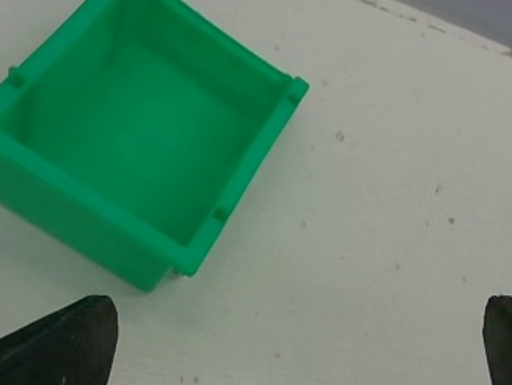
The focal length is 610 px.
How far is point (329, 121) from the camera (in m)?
0.465
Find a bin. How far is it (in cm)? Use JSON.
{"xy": [74, 211], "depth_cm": 29.9}
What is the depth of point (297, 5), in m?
0.496
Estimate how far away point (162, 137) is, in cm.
39.4
